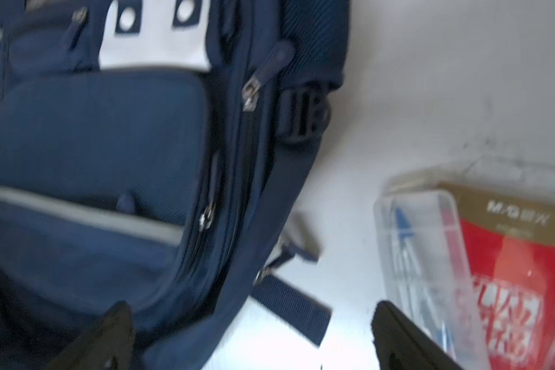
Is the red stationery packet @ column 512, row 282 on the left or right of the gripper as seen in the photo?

It's right for the red stationery packet @ column 512, row 282.

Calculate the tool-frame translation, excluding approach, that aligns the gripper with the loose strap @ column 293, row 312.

The sideways and vertical offset from the gripper's axis to the loose strap @ column 293, row 312 is 33 mm right and 91 mm down.

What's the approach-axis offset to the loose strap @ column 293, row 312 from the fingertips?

About 67 mm along the axis.

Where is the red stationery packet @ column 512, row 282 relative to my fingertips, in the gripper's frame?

Move 141 mm right, 33 mm down and 41 mm forward.

